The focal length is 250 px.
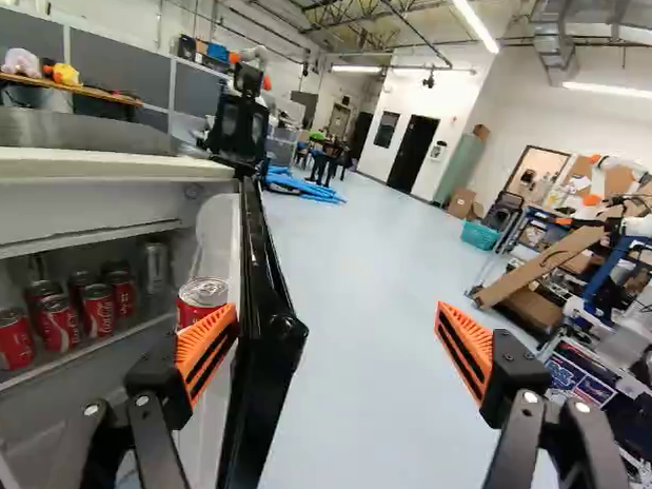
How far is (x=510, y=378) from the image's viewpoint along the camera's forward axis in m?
0.104

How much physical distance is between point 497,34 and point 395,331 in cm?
649.8

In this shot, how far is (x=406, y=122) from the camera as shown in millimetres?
6688

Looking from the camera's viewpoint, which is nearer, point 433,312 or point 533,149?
point 433,312

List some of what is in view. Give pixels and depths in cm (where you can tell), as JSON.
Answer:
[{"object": "fridge", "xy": [81, 215], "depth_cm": 41.3}, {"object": "shelf", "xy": [74, 354]}]

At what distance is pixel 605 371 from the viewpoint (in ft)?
3.152

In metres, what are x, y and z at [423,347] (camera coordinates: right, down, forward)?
(0.567, 0.595, 1.409)

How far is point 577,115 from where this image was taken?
458.8cm

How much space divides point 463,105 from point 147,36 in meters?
7.356

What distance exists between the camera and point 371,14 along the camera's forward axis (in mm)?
5875

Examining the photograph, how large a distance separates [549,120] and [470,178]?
180.7 centimetres

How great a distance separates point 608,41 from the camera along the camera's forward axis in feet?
13.564

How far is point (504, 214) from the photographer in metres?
4.066

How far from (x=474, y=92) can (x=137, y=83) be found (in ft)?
19.975

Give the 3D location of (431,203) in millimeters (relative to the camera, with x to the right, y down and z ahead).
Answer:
(2695, -1023, 6347)

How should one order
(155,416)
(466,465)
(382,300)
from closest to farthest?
(155,416), (466,465), (382,300)

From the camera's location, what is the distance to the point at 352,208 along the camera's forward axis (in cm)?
391.5

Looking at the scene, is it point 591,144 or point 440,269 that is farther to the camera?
point 591,144
